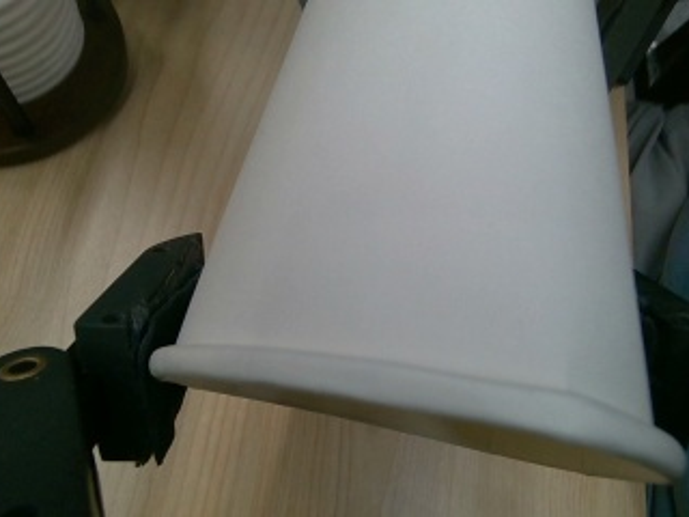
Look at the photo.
camera proximity the cup at 436,203 vs pixel 371,455 ... The cup at 436,203
Euclidean the cup at 436,203–pixel 606,257 ... 25mm
pixel 440,235 depth value ... 61mm
distance from pixel 334,274 to pixel 662,82 ... 415mm
pixel 334,274 depth ... 61mm
